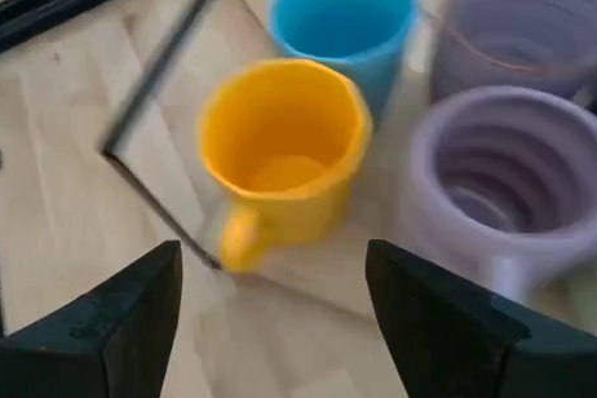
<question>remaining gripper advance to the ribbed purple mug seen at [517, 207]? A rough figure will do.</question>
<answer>~0.11 m</answer>
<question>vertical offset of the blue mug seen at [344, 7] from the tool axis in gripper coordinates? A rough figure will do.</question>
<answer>0.07 m up</answer>
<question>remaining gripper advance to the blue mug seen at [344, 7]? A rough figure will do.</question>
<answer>~0.22 m</answer>
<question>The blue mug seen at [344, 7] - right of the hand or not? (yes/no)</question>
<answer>yes</answer>
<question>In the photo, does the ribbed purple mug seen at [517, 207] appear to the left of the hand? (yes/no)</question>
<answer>no</answer>
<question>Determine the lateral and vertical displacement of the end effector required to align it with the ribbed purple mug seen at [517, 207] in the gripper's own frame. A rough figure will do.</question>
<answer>0.14 m right; 0.04 m down</answer>
